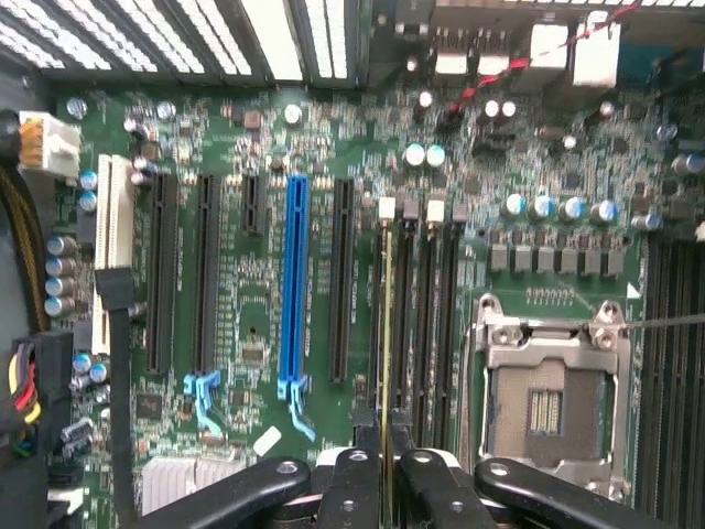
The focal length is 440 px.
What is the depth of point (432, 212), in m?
0.180
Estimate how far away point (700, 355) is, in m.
0.197
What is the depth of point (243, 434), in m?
0.202
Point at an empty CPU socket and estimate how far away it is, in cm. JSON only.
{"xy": [545, 402], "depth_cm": 19.7}
